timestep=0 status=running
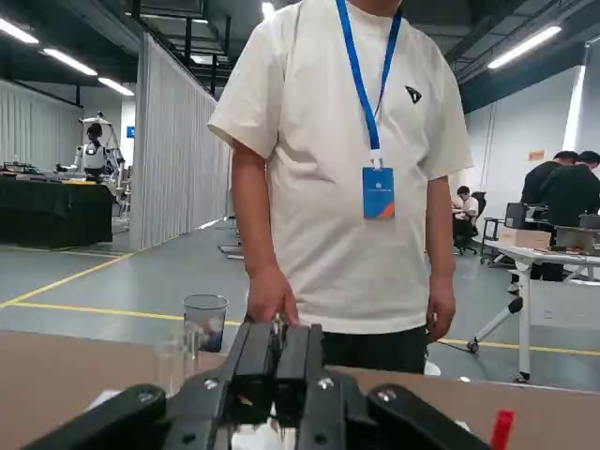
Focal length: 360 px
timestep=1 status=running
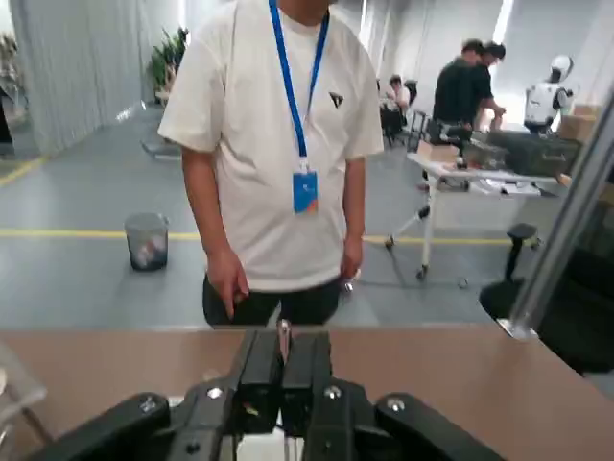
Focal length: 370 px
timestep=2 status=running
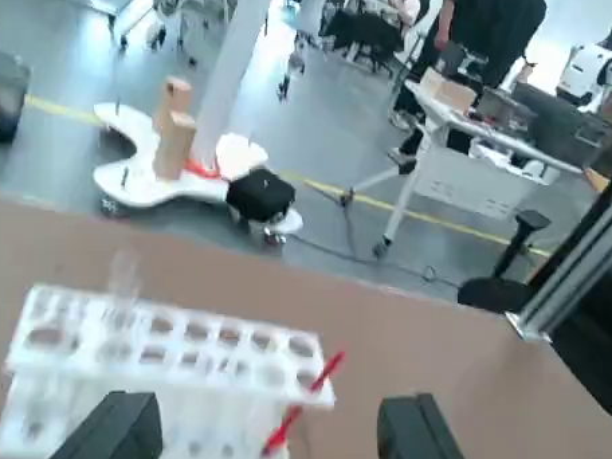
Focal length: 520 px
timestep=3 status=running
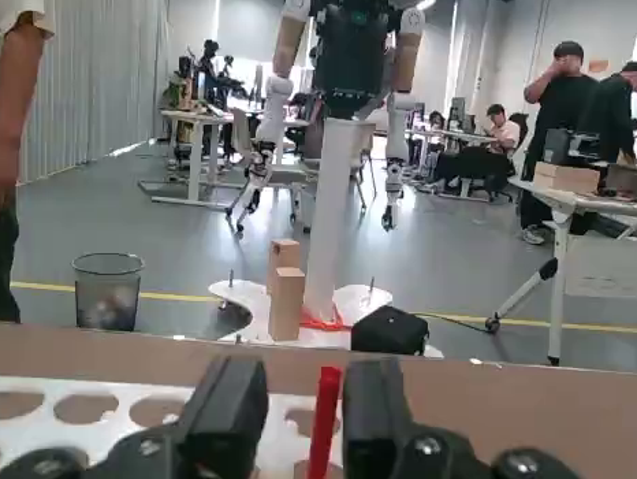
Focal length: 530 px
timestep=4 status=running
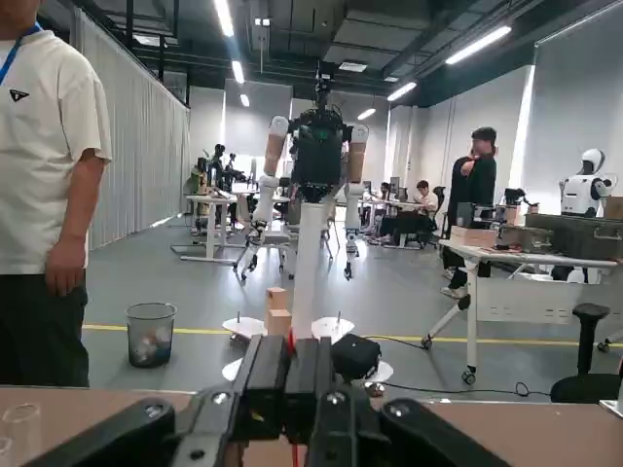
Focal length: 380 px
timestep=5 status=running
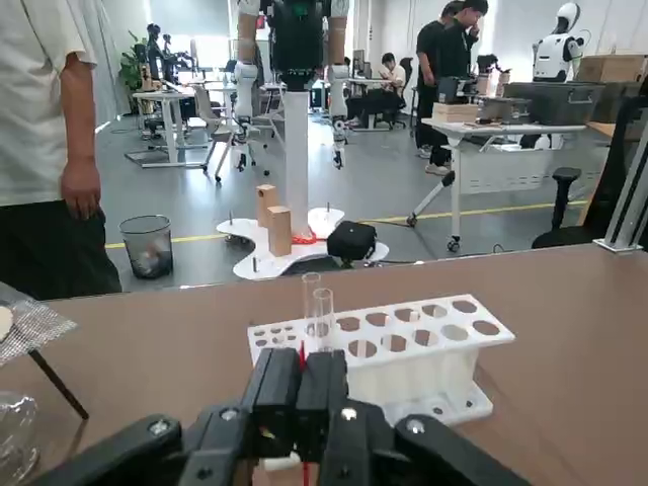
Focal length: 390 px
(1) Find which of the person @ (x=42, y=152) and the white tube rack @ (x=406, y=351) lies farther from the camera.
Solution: The person is the more distant one.
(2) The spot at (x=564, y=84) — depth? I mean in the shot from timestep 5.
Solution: Maybe 2.33m.
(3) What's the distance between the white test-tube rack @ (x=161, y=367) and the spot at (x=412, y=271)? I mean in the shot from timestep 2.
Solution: Looks like 2.30m.
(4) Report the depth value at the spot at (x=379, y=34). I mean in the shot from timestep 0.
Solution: About 0.65m.
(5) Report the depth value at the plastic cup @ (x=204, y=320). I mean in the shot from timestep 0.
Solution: Roughly 2.04m from the viewpoint.
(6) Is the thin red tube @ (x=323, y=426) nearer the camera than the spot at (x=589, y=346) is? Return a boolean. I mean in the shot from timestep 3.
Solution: True
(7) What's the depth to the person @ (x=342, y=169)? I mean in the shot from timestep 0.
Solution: Somewhere near 0.62m.
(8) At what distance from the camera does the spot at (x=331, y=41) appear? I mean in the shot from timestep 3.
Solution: The depth is 1.80m.
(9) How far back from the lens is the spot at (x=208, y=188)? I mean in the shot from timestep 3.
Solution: Close to 5.18m.
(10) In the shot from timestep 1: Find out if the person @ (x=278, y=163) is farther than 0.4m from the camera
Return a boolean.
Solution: True
